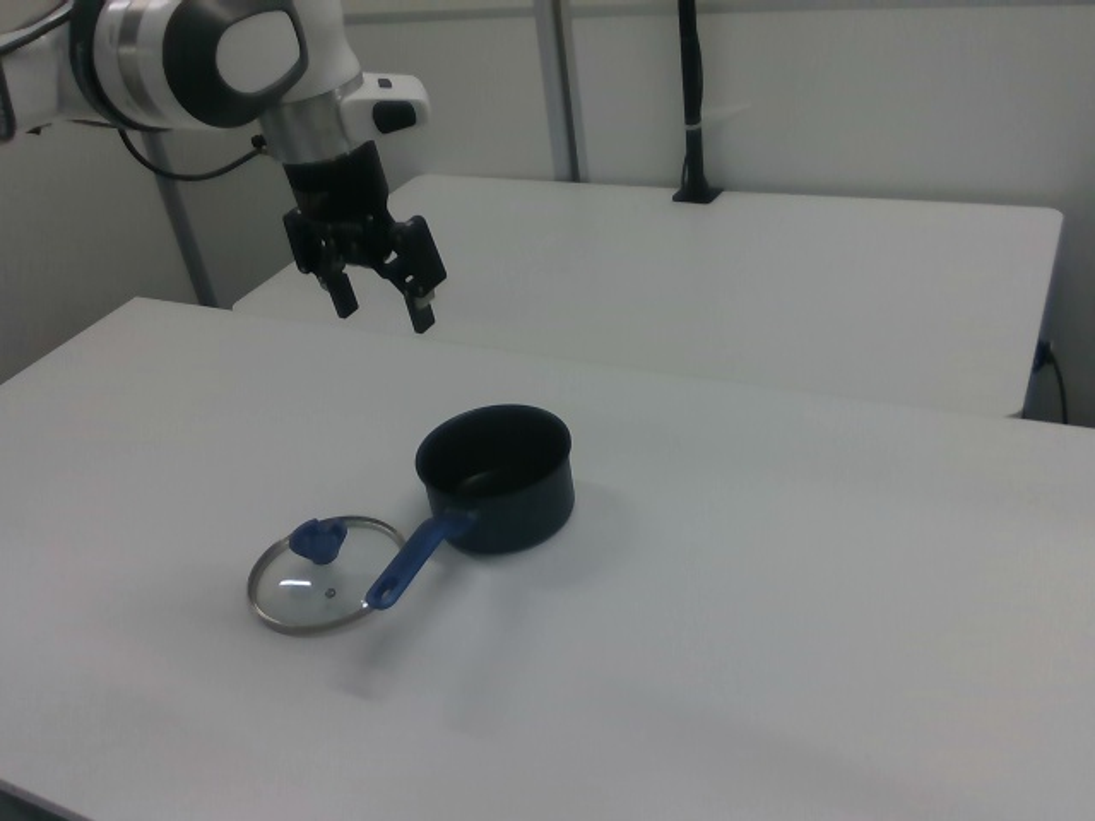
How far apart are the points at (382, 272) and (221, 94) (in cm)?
21.6
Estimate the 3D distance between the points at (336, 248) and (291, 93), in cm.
14.9
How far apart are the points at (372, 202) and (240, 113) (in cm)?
15.0
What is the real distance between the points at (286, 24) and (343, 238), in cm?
20.2
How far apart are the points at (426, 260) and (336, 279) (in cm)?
11.1
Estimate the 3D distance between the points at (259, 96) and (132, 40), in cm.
8.4
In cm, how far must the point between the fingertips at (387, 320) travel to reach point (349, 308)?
4.4
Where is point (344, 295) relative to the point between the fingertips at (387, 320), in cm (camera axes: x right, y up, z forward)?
-4.0, 2.4, 1.2
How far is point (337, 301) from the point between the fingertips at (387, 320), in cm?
4.9
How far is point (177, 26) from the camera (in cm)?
65.9
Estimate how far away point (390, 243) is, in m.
0.865
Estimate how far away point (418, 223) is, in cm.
83.5
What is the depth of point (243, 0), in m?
0.682
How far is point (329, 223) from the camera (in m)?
0.828
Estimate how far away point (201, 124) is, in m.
0.696
